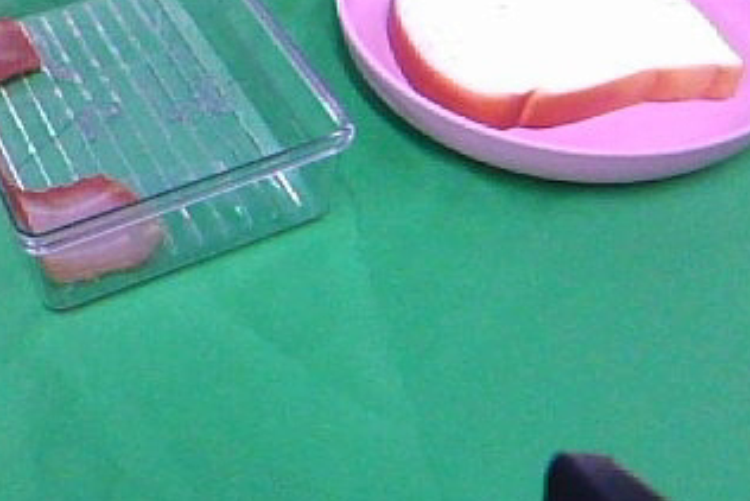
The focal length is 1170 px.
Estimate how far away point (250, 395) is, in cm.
41.8
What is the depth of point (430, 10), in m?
0.518
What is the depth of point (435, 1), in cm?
52.2
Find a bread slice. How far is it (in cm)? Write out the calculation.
Position in the image: (558, 27)
Opposite edges: (395, 54), (692, 5)
Size in the image = sqrt((692 - 395)^2 + (54 - 5)^2) = 301 px
Actual size: about 13.3 cm
Distance from the camera = focal length * actual size / size in the image = 1170 * 13.3 / 301 = 51.7 cm
